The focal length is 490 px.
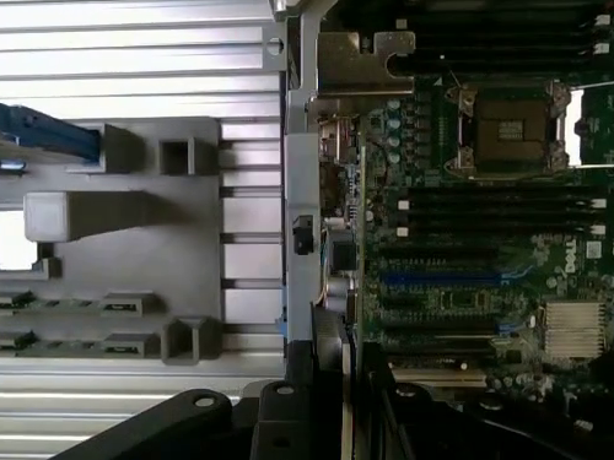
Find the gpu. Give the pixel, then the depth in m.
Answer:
[335, 398], 0.135 m

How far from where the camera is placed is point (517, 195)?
0.380 meters

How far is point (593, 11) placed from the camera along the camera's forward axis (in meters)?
0.361

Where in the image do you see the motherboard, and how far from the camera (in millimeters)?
(495, 250), 386 millimeters

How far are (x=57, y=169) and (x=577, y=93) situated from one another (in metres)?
0.423

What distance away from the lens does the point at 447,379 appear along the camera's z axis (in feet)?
1.264

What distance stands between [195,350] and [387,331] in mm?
154

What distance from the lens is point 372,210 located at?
1.273 feet

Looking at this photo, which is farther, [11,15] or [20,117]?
[11,15]

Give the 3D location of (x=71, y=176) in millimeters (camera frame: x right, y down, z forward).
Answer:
(-201, -46, 408)

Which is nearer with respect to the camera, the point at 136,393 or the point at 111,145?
the point at 111,145

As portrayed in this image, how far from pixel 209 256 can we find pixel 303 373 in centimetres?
29.6

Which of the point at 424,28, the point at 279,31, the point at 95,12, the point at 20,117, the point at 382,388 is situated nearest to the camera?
the point at 382,388

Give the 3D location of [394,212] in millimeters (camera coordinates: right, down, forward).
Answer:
(70, -14, 386)

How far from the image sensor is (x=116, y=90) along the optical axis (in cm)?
41.0

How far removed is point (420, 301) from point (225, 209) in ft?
0.589

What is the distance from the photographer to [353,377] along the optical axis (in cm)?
13.8

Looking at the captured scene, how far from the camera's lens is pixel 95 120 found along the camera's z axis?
1.350 feet

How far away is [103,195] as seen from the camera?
33.3 cm
